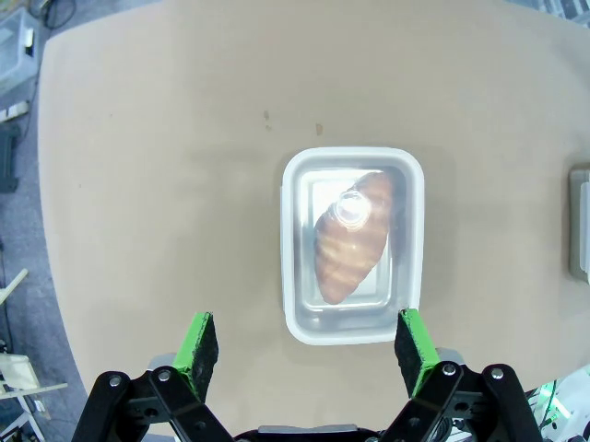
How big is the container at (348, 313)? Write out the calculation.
Real span ≈ 22.0 cm
Edge pixels: (352, 147), (352, 343)
Apparent span = 343 − 147 = 196 px
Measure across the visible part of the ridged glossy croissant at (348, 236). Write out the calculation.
Real span ≈ 7.0 cm
Edge pixels: (315, 234), (385, 240)
Apparent span = √((385 − 315)² + (240 − 234)²) = 70 px
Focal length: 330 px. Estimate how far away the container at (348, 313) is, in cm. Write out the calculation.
Depth = focal length × real span ÷ apparent span = 330 × 22.0 ÷ 196 = 37.0 cm
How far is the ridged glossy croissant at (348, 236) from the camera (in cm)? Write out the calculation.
Depth = focal length × real span ÷ apparent span = 330 × 7.0 ÷ 70 = 33.0 cm
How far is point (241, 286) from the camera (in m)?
0.37
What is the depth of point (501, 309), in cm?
37.5
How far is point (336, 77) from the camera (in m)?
0.34
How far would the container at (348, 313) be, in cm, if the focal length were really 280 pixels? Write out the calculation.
Depth = focal length × real span ÷ apparent span = 280 × 22.0 ÷ 196 = 31.4 cm
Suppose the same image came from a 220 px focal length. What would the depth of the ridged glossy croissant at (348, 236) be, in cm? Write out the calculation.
Depth = focal length × real span ÷ apparent span = 220 × 7.0 ÷ 70 = 22.0 cm
